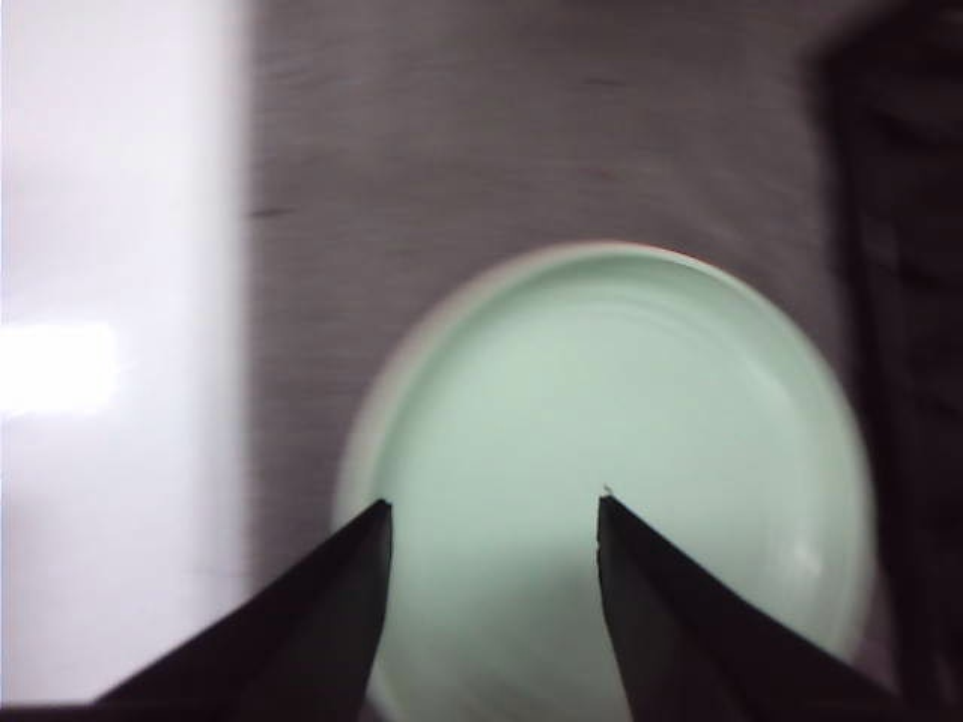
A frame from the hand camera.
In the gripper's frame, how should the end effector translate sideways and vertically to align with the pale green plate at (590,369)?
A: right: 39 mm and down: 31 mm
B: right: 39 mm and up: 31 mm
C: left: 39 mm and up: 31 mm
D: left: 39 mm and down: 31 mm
A: right: 39 mm and down: 31 mm
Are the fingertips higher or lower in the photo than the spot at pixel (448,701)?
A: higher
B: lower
A: higher
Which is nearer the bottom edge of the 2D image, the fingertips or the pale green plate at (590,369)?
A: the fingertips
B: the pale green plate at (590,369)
A: the fingertips
